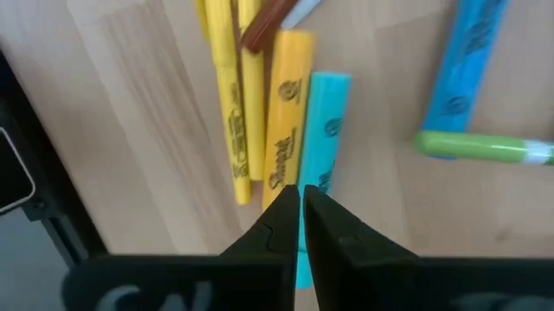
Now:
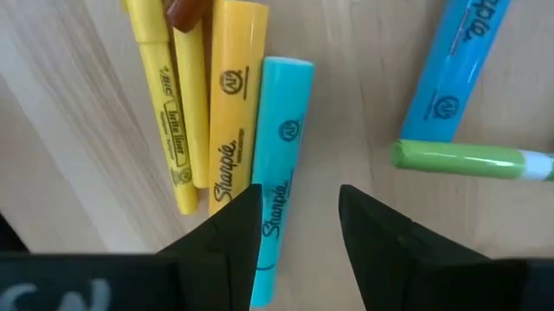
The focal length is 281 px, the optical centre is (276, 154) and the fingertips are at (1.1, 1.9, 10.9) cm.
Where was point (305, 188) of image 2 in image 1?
[342, 179]
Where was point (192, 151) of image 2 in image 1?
[251, 149]
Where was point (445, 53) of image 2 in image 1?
[452, 64]
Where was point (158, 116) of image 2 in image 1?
[226, 121]
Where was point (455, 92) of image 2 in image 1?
[464, 93]
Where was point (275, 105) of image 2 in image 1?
[320, 109]
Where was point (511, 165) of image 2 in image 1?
[514, 150]
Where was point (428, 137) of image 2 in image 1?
[445, 129]
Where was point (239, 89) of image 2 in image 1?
[293, 96]
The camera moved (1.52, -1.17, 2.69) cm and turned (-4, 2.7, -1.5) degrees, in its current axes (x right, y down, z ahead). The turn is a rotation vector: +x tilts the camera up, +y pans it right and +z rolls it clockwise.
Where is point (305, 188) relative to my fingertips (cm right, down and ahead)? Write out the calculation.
Match in image 1: (342, 179)
Lens distortion: small
Without the rotation = (342, 179) rotated by (4, -2.7, 1.5) degrees = (328, 161)
Disparity in y = 161 - 188 = -27 px
Pixels from centre = 161 - 154 = 7 px
Depth = (focal length × move down - pixels from centre × move ahead) / disparity = (281 × (-1.17) - 7 × 2.69) / (-27) = (-328.77 - 18.83) / (-27) = -347.6 / (-27) = 12.9 cm
Right of the camera = (x - centre x) × depth / focal length = (305 - 276) × 12.9 / 281 = 1.3 cm
Down from the camera = (y - centre y) × depth / focal length = (188 - 154) × 12.9 / 281 = 1.6 cm
From the fingertips = (right, down, depth) - fingertips = (1.3, 1.6, 12.9) - (1.1, 1.9, 10.9) = (0.2, -0.3, 2.0) cm
Between the fingers? no
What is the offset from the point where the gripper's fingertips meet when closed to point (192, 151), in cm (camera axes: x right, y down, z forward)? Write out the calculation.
Match in image 1: (251, 149)
Lens distortion: small
Without the rotation = (251, 149) rotated by (4, -2.7, 1.5) degrees = (238, 128)
Disparity in x = 238 - 192 = 46 px
Pixels from centre = 238 - 276 = -38 px
Depth = (focal length × move right - pixels from centre × move ahead) / disparity = (281 × 1.52 - (-38) × 2.69) / 46 = (427.12 - (-102.22)) / 46 = 529.34 / 46 = 11.5 cm
Right of the camera = (x - centre x) × depth / focal length = (192 - 276) × 11.5 / 281 = -3.4 cm
Down from the camera = (y - centre y) × depth / focal length = (151 - 154) × 11.5 / 281 = -0.1 cm
From the fingertips = (right, down, depth) - fingertips = (-3.4, -0.1, 11.5) - (1.1, 1.9, 10.9) = (-4.5, -2.0, 0.6) cm
Between the fingers? maybe
